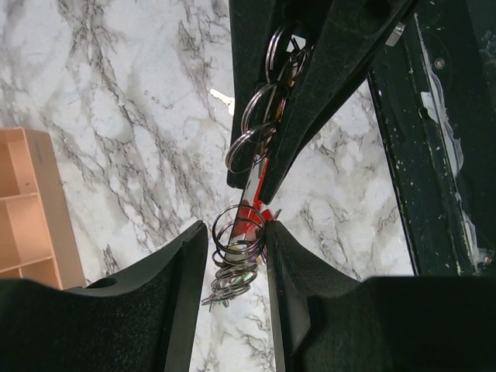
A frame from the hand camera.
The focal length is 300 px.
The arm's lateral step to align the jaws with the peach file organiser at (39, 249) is 26.5 centimeters left.
